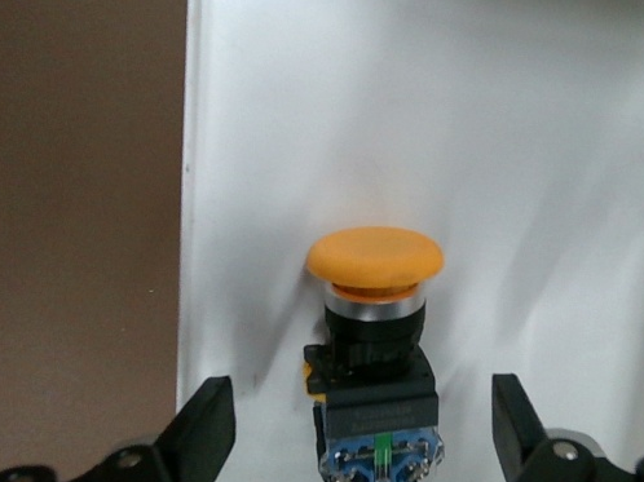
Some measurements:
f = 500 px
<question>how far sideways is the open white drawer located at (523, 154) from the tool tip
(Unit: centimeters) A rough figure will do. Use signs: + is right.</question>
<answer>6</answer>
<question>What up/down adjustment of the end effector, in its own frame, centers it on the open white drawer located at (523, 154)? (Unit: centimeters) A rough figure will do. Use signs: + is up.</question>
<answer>8</answer>
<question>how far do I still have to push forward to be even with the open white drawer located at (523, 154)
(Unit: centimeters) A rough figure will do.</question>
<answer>2</answer>
